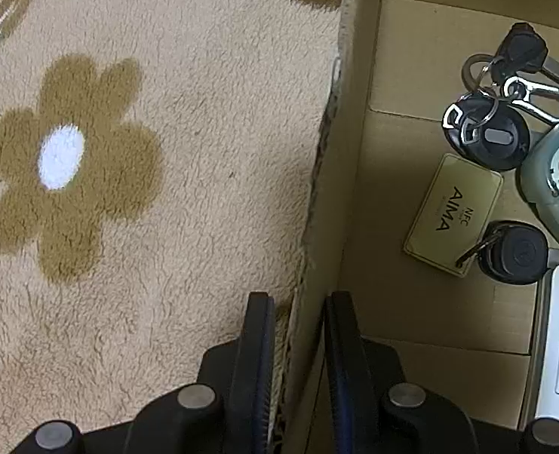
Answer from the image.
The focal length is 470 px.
Find the gold AIMA tag and give the pixel. If something is missing from the image, reply 'not visible'. 454,216
is there a beige rug here Yes.
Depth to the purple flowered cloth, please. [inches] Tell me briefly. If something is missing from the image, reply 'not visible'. not visible
